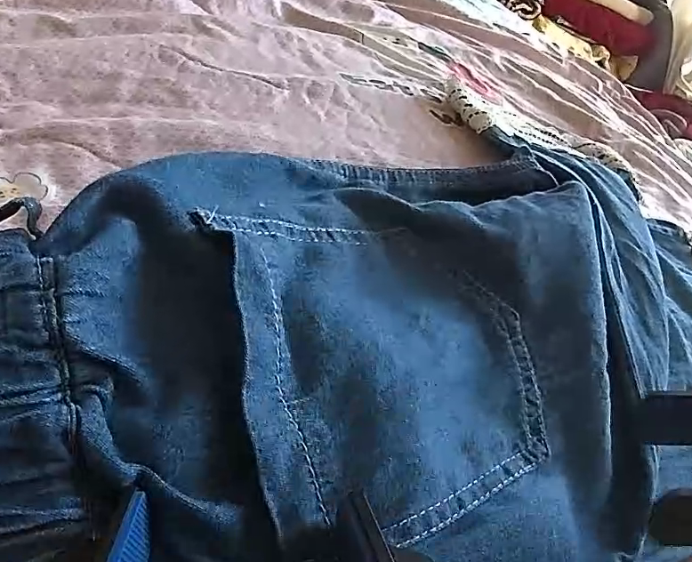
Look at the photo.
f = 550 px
I'm checking: the point at x=554, y=325 further than 40 cm from the camera?
a) No
b) Yes
Answer: a
How far does the camera sit from the point at x=590, y=10?
a) 76.3 cm
b) 165.1 cm
Answer: b
how far away is the point at x=640, y=325 from the camera in this shot
a) 53.8 cm
b) 23.3 cm
c) 15.4 cm
d) 35.4 cm
Answer: b
Figure out whether the point at x=25, y=53 or the point at x=157, y=213 is nearer the camera.
a) the point at x=25, y=53
b) the point at x=157, y=213
Answer: b
Depth estimate for the point at x=341, y=81, please.
a) 34.9 cm
b) 72.2 cm
Answer: a
Range to the point at x=574, y=318?
a) 42.0 cm
b) 20.1 cm
Answer: b
